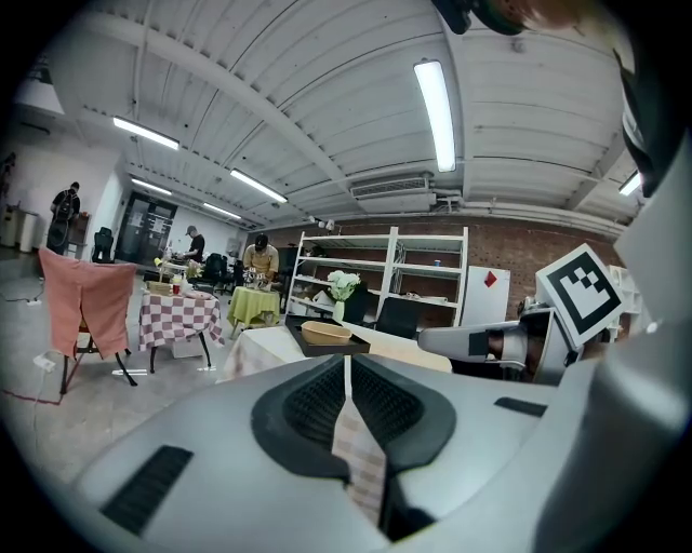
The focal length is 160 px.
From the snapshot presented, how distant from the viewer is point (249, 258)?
2229 mm

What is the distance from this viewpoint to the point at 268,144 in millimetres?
1999

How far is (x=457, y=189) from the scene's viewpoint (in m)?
2.205

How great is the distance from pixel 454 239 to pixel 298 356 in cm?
221.0

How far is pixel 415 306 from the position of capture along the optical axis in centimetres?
183.7

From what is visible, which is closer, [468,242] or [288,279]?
[468,242]

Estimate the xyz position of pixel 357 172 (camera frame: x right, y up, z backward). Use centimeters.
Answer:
(19.4, 175.5, -248.9)

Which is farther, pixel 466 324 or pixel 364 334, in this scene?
pixel 466 324

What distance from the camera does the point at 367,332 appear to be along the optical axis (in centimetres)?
80.1

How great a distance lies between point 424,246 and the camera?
8.069 feet

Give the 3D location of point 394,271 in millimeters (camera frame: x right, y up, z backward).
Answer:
(767, 67, -2540)

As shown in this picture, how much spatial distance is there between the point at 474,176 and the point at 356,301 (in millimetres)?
2545

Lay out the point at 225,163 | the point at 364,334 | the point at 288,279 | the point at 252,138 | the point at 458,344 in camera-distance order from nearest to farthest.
the point at 458,344, the point at 364,334, the point at 252,138, the point at 225,163, the point at 288,279

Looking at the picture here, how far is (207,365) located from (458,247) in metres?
3.428

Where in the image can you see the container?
[324,329]

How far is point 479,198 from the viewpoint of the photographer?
219.0 centimetres

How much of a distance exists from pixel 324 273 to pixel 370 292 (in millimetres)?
1680

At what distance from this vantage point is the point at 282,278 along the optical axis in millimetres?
4065
